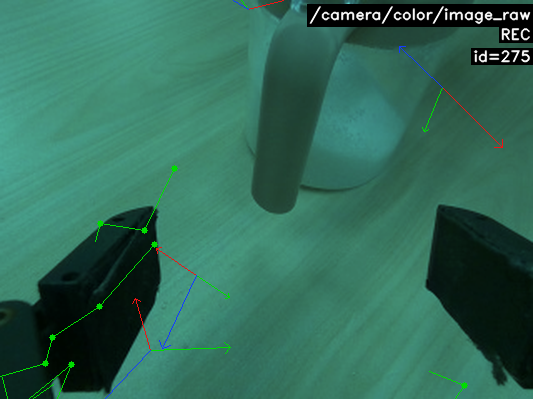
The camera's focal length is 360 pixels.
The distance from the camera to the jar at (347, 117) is 14.0 centimeters.
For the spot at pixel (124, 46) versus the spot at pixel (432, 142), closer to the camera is the spot at pixel (432, 142).
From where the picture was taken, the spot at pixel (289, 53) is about 9.8 centimeters away.
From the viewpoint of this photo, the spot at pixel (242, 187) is 17.3 centimeters away.
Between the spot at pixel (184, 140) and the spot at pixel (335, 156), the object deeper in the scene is the spot at pixel (184, 140).
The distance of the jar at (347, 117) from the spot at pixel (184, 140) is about 8.9 centimeters.
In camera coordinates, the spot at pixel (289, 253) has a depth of 15.3 centimeters.
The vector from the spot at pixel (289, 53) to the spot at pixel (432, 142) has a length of 13.8 centimeters.
